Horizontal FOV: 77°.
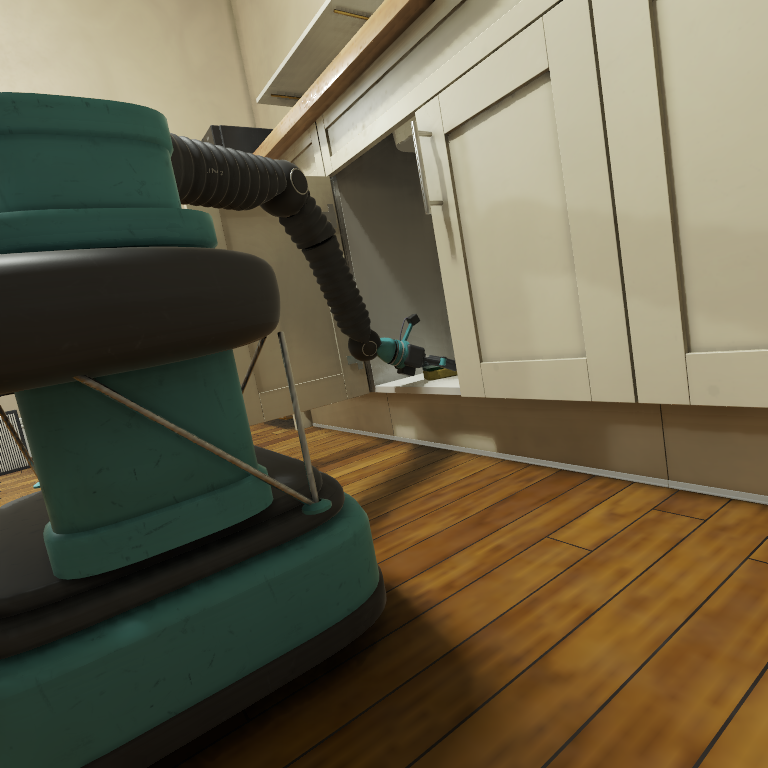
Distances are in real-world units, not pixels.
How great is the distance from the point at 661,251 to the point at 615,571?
0.410 m

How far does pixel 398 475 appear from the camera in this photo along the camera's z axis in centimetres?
106.1

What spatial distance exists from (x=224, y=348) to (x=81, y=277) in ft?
0.385

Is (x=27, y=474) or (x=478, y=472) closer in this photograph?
(x=478, y=472)

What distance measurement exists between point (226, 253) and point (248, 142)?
1650 mm

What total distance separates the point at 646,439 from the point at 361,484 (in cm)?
55.5

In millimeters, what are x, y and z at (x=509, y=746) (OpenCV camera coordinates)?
(96, 276, 370)

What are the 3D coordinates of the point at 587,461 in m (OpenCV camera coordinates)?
(0.367, 0.140, 0.875)

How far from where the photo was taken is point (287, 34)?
2.329 meters

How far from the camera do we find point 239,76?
2.760m

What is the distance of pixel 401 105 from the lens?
97.1cm

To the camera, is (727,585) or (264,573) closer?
(264,573)

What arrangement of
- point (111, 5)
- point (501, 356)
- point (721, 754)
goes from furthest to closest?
point (111, 5) → point (501, 356) → point (721, 754)

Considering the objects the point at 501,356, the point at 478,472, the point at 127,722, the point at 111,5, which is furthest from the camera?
the point at 111,5

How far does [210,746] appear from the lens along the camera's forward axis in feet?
1.382

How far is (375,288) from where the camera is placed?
1.321 meters

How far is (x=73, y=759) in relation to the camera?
13.83 inches

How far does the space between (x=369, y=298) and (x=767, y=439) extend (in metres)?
0.915

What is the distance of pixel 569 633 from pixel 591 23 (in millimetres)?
751

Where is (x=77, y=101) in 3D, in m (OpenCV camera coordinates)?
(-0.241, -0.222, 0.382)

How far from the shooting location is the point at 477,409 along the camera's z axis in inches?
42.44

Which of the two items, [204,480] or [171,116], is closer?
[204,480]

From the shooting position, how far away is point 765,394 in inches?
22.71
